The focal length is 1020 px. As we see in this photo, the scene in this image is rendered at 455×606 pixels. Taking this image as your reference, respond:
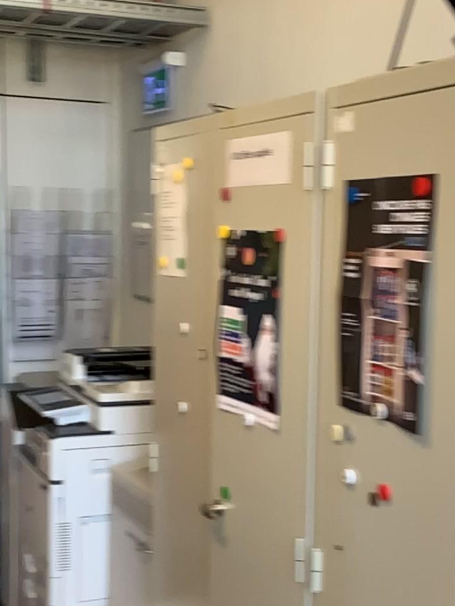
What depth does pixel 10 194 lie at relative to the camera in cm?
476

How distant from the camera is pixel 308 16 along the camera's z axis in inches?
119

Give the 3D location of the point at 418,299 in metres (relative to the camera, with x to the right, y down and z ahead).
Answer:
(0.31, -0.01, 1.64)

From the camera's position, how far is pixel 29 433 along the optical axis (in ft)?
11.4

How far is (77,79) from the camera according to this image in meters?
4.81

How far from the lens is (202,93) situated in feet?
12.5

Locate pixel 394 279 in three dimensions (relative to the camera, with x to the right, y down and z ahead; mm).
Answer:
(275, -37, 1689)

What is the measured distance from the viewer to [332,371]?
1901 millimetres

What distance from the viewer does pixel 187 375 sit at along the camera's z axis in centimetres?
255

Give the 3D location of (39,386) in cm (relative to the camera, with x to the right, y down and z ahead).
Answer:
(-69, 30, 373)

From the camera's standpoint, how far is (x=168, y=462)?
2693 millimetres

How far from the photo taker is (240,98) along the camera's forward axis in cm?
347
